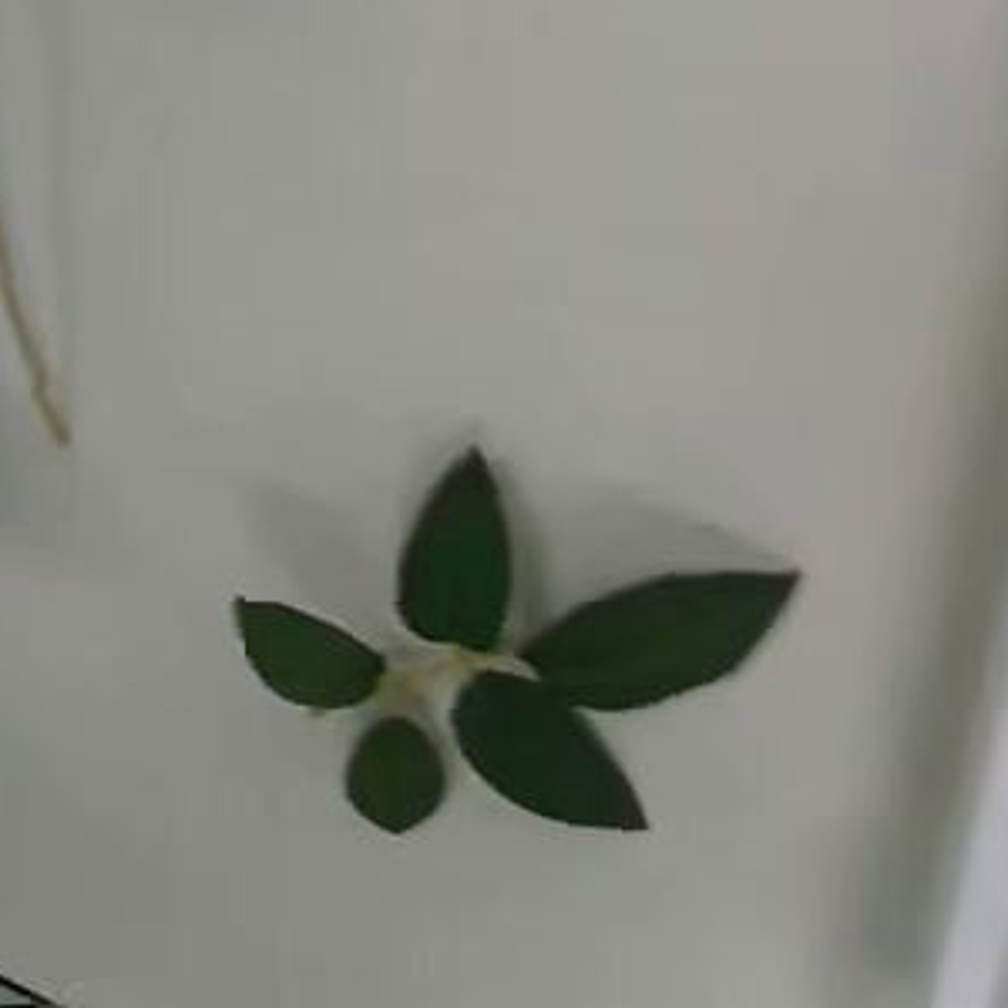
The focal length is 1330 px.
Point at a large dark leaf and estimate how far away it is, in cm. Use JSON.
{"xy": [522, 740], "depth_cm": 35.9}
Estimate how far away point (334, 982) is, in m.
0.416
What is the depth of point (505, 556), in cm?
34.3
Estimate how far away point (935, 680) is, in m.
0.317
